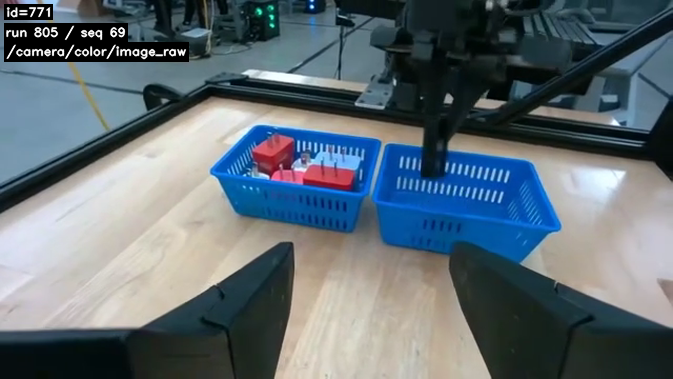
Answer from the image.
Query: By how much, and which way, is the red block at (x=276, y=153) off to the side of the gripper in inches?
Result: left: 3.0
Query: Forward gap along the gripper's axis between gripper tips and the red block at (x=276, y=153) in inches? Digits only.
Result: 9.9
